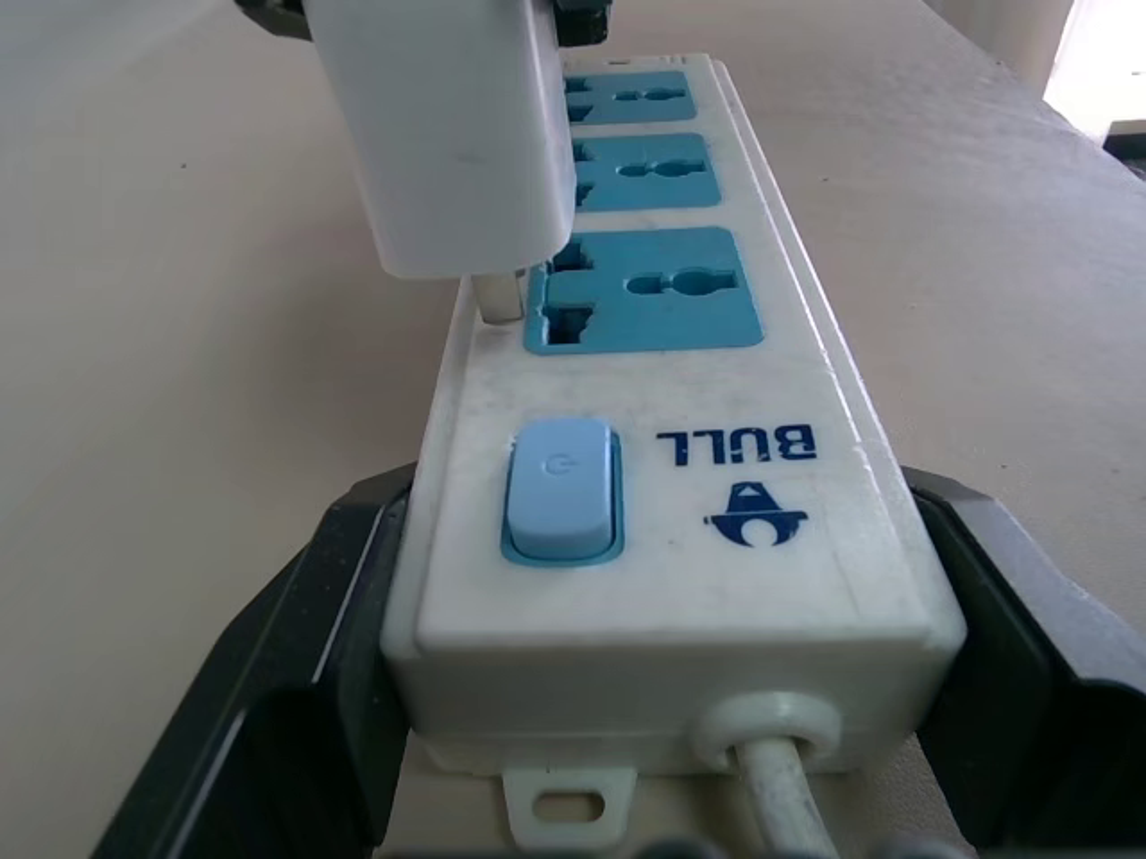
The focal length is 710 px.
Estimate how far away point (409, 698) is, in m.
0.072
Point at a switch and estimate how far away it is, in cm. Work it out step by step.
Pixel: (563, 491)
Edges: (507, 489), (615, 489)
Apparent span = 615 − 507 = 108 px
Actual span ≈ 1.1 cm
Depth = focal length × actual span ÷ apparent span = 710 × 1.1 ÷ 108 = 7.2 cm
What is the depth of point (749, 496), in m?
0.077
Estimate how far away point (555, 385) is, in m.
0.092
